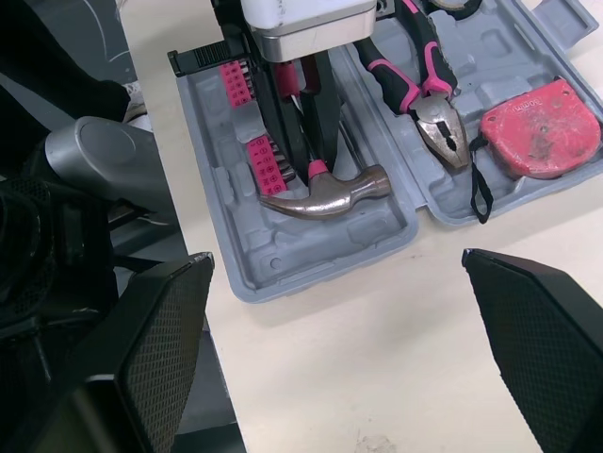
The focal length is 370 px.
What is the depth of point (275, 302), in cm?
23.7
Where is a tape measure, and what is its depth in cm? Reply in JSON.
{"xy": [539, 126], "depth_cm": 22.0}
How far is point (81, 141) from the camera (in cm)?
37.5
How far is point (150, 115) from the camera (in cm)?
30.9
